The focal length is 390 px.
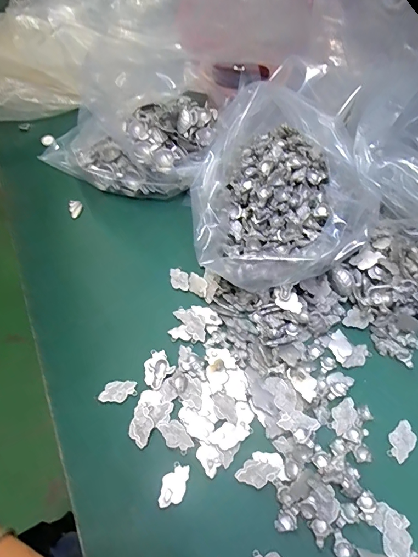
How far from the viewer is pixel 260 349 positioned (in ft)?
1.382

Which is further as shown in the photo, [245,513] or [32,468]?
[32,468]

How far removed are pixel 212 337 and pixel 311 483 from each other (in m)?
0.171

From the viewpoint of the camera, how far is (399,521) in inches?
13.25

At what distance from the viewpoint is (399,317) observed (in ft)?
1.459

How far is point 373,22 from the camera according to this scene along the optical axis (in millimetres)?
623

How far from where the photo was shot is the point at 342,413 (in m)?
0.393

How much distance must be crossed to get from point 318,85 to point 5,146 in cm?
49.5

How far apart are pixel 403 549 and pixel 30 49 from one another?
87.1 centimetres

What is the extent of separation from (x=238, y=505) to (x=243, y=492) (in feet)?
0.039

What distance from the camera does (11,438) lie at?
1.050 metres

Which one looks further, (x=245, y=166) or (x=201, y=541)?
(x=245, y=166)

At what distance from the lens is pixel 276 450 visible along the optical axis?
1.227 ft

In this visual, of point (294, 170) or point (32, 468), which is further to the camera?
point (32, 468)

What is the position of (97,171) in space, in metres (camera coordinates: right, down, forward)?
(-0.150, -0.144, 0.532)

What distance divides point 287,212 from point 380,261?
131mm

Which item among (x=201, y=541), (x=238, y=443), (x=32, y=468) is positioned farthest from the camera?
(x=32, y=468)

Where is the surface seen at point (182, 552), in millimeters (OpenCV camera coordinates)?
(-22, 230, 330)

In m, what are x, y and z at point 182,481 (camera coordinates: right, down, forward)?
(-0.024, 0.186, 0.360)

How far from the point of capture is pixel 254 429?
0.386 m

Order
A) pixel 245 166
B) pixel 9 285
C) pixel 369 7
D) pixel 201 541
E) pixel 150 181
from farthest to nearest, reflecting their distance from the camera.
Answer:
pixel 9 285
pixel 369 7
pixel 150 181
pixel 245 166
pixel 201 541

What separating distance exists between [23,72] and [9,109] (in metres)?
0.083

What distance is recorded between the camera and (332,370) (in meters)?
0.420
